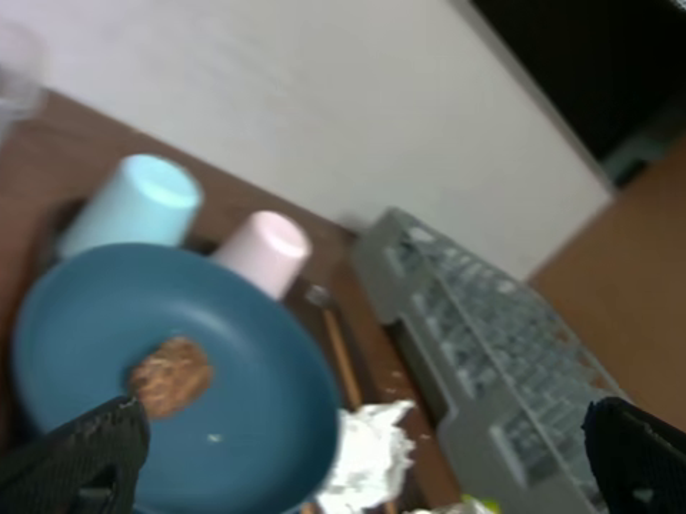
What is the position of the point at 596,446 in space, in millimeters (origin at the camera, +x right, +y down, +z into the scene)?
(51, 38, 90)

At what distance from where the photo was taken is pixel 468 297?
81.1 cm

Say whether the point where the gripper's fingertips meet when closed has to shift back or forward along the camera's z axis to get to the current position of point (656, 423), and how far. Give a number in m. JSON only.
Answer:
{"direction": "back", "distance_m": 0.020}

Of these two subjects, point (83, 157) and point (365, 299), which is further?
point (365, 299)

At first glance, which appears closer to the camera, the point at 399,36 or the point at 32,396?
the point at 32,396

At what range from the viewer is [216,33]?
1.704 feet

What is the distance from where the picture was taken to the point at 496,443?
0.44m

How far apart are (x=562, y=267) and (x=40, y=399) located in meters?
1.08

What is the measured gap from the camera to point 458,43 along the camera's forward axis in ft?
2.09

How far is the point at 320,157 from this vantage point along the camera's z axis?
26.59 inches

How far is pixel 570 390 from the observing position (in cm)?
69.2

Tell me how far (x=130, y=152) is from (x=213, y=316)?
249 millimetres

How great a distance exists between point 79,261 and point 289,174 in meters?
0.42

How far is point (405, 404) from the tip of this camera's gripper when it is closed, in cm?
33.1

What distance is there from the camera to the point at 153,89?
535 millimetres

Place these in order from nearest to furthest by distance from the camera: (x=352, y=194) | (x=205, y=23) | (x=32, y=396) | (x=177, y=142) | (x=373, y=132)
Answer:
(x=32, y=396)
(x=205, y=23)
(x=177, y=142)
(x=373, y=132)
(x=352, y=194)

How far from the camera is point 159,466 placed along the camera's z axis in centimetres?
26.5

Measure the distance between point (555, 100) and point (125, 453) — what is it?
2.826 ft

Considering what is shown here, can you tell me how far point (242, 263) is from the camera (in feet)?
1.25

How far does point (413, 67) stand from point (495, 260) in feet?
1.74

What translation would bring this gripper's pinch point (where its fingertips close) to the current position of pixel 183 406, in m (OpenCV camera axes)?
(-0.104, 0.060, 0.202)

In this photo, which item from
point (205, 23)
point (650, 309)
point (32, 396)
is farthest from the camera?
point (650, 309)

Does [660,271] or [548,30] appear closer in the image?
[548,30]

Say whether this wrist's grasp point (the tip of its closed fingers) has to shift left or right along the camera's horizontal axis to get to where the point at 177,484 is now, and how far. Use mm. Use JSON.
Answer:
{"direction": "left", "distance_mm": 97}

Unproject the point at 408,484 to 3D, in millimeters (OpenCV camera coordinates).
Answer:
(56, 196, 394)

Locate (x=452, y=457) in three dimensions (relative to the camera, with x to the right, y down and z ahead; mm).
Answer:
(112, 205, 466)

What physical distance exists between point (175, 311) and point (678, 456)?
1.096 ft
